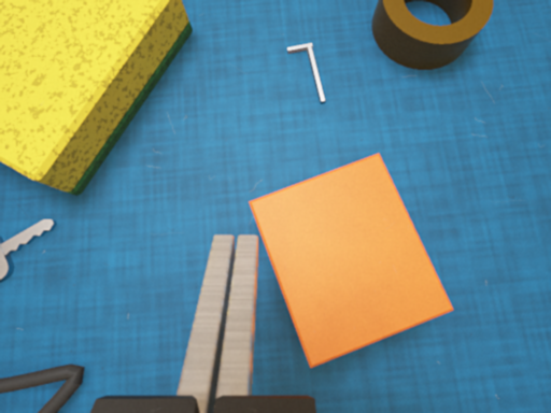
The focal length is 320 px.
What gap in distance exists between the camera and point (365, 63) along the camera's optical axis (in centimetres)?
16.4

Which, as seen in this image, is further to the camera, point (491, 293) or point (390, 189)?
point (491, 293)

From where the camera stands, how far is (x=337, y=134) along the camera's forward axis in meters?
0.156

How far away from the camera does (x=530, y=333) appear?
0.445 feet

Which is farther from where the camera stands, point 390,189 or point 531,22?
point 531,22

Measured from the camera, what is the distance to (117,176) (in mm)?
155

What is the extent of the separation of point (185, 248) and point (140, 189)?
0.037 m

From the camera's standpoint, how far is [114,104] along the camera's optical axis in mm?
144

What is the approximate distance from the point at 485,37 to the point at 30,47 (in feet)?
0.714

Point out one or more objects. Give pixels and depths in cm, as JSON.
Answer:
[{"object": "block", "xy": [348, 259], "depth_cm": 11.2}, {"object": "sponge", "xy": [79, 80], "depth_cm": 13.4}, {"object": "hex key", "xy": [313, 68], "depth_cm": 16.1}]

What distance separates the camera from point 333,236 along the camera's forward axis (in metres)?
0.114

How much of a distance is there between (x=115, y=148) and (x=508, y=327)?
19.7 centimetres

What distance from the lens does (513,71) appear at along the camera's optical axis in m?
0.161

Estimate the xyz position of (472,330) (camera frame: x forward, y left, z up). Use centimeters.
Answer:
(13.7, -8.5, -5.3)

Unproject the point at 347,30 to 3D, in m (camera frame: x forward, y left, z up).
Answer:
(0.168, -0.038, 0.093)

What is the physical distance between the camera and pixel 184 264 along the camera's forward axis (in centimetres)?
14.6

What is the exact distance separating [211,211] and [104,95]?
0.220ft
